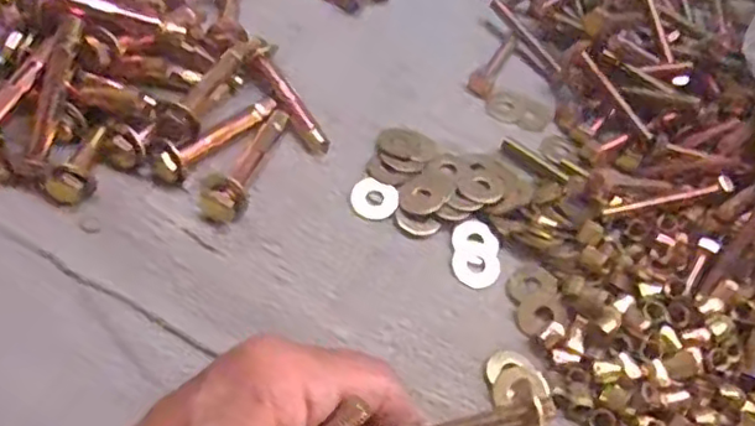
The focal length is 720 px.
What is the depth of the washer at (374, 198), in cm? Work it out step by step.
Edge pixels: (349, 198), (399, 198)
Real span ≈ 2.2 cm
Apparent span = 399 - 349 = 50 px
Distance = focal length * real span / apparent span = 720 * 2.2 / 50 = 31.7 cm
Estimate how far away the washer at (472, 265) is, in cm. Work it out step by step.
Edge pixels: (450, 266), (500, 266)
Real span ≈ 2.2 cm
Apparent span = 500 - 450 = 50 px
Distance = focal length * real span / apparent span = 720 * 2.2 / 50 = 31.7 cm
